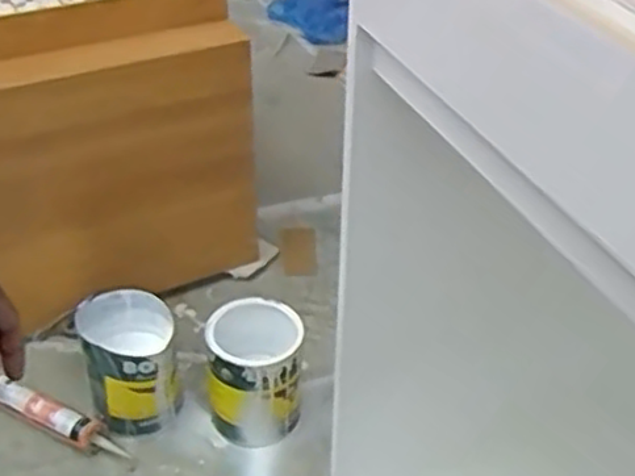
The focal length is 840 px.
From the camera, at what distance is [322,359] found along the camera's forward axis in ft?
5.29

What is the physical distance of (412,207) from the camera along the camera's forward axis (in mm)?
983

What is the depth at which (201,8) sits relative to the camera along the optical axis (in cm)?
150.1

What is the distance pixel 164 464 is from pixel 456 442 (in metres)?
0.53

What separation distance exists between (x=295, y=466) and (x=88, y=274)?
1.658ft

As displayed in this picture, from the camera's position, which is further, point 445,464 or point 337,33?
point 337,33

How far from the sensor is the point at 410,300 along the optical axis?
1078 mm

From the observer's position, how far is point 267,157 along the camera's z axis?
2465 millimetres

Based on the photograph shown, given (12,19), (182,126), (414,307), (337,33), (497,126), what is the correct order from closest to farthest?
(497,126), (414,307), (12,19), (182,126), (337,33)

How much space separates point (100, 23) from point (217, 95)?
24.0 cm

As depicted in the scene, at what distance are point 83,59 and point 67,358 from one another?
22.59 inches

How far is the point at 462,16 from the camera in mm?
629

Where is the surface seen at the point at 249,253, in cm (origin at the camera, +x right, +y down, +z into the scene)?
(-13.5, 3.0, 167.8)

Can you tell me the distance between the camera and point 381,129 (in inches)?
35.27

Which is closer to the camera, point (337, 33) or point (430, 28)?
point (430, 28)

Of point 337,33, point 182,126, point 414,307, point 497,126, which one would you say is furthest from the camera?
point 337,33

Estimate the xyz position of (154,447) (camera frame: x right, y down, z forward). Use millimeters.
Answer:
(-278, 358, 1449)

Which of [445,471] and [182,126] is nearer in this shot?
[445,471]

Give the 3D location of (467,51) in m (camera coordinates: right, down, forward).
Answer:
(0.112, -0.139, 0.629)

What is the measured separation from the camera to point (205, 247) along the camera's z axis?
1.63 meters

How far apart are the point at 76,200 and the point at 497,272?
0.83 meters

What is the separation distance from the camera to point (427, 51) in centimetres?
68.4

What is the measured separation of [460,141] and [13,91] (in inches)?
38.65
